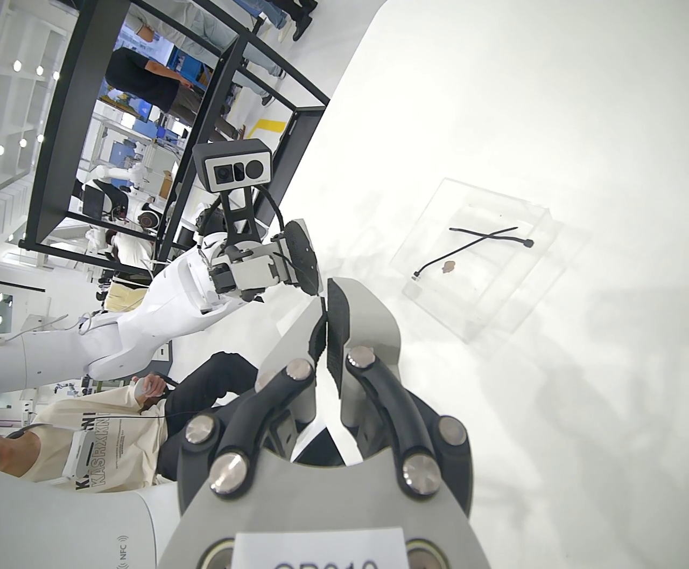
Between the point at (279,165) and the point at (365,538), the one that lies farther from the camera is the point at (279,165).
From the viewpoint of this photo, the point at (591,387) is 156 mm away.
A string stretched from the point at (365,538) to the point at (468,74) would measure 390 mm.
